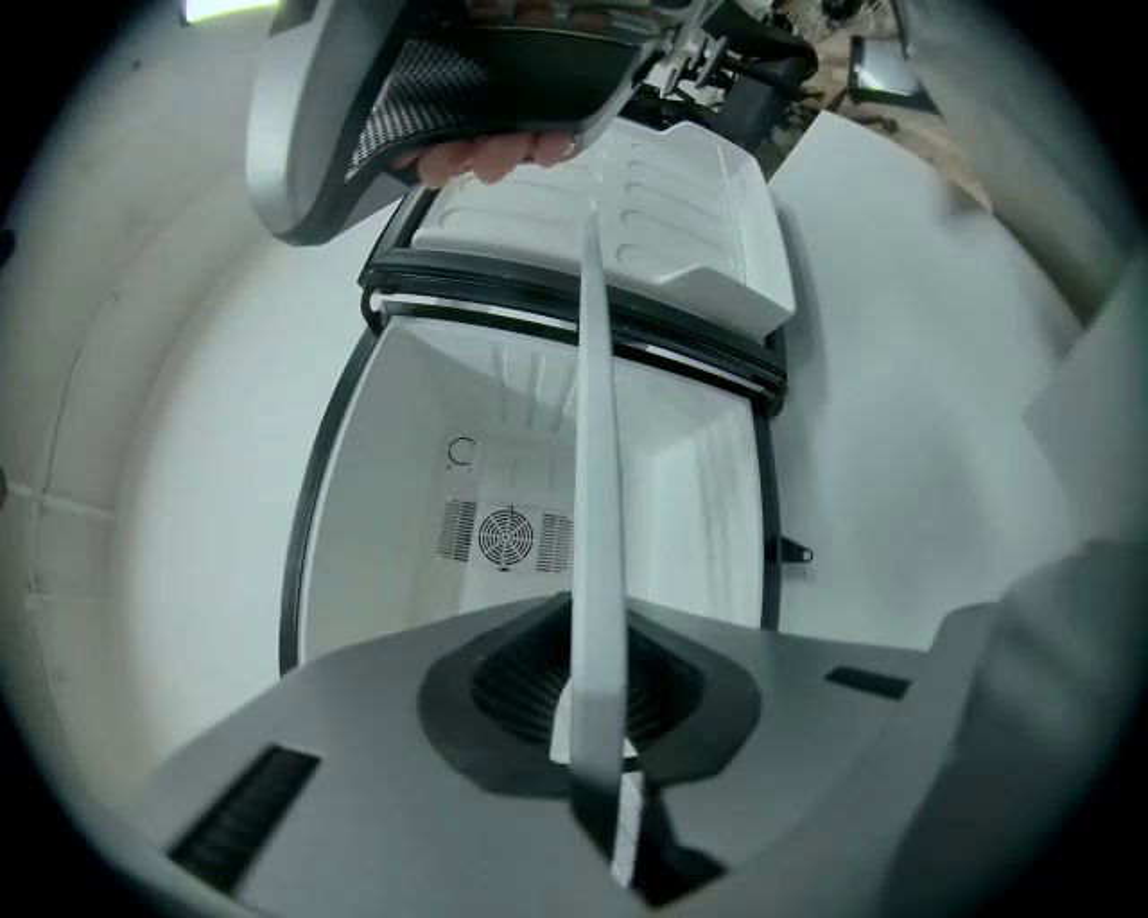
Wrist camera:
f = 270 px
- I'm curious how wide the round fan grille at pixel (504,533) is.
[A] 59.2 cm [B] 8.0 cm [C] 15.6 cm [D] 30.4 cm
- B
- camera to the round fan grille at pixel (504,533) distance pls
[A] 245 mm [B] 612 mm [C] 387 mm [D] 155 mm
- C
